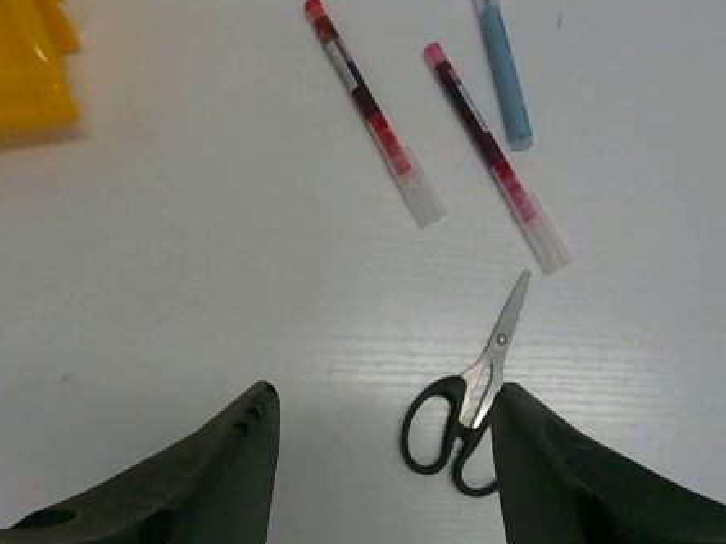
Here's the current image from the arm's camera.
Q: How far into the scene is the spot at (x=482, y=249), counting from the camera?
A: 13.1 in.
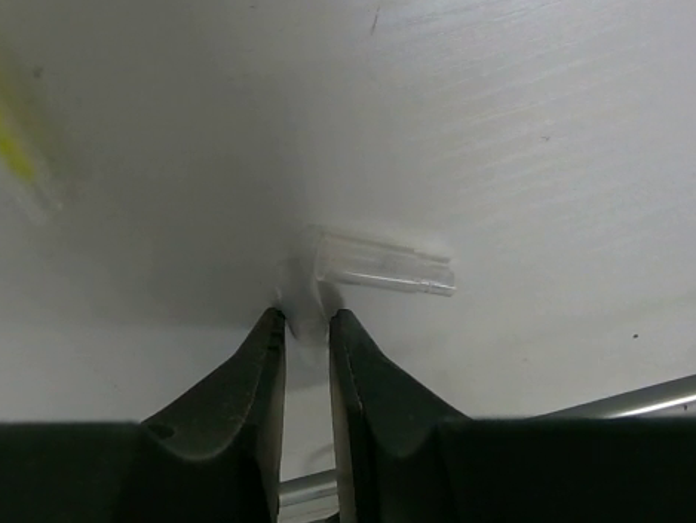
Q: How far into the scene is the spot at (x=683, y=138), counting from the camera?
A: 4.7 in.
